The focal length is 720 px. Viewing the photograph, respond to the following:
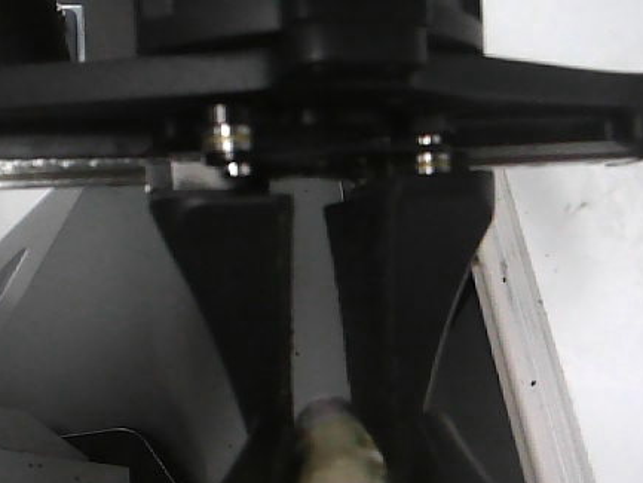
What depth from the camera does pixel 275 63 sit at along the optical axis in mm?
113

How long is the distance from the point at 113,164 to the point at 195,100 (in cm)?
2.3

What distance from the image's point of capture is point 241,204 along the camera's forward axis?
0.395ft

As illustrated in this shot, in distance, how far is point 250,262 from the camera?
12.3 cm

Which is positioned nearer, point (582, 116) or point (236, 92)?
point (236, 92)

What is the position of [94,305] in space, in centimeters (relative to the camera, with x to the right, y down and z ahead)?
(-37.3, 10.6, 121.3)

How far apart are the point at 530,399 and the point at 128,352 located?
1000mm

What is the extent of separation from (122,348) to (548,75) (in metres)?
1.12

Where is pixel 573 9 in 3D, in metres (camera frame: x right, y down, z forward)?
(0.105, -0.096, 0.304)

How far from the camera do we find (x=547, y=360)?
0.27 meters

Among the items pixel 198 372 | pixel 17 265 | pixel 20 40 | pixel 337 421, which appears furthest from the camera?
pixel 198 372

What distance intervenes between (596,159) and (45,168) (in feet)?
0.35

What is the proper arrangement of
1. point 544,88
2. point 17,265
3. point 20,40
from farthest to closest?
1. point 17,265
2. point 20,40
3. point 544,88

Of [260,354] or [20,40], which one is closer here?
[260,354]

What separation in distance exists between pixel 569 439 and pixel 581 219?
3.23 inches

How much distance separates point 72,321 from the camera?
1196mm

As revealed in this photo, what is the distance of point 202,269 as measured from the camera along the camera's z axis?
4.79 inches

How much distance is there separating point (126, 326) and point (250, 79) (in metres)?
1.14

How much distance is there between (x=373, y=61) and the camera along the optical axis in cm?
10.7

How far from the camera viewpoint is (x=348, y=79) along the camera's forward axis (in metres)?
0.11

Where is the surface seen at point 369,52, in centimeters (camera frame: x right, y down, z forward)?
(0.7, -2.7, 10.7)

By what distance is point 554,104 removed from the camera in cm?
13.9

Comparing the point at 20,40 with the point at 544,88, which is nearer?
the point at 544,88
